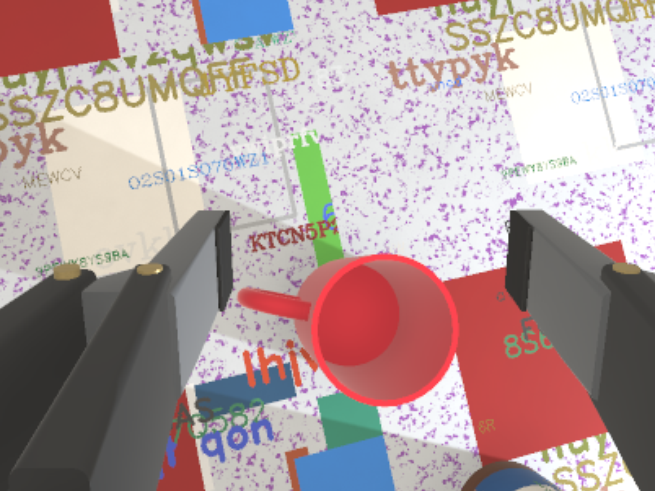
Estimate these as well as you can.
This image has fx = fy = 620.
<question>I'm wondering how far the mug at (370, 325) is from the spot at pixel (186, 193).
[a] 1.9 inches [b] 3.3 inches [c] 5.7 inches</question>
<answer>c</answer>
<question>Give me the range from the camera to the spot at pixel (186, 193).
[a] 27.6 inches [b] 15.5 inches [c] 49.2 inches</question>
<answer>b</answer>
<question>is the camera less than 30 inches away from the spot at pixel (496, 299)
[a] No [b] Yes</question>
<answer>b</answer>
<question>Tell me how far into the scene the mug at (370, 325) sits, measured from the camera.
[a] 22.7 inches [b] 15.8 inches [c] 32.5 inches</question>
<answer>b</answer>
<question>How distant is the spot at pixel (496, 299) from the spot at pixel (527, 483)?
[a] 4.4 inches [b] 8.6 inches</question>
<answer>a</answer>
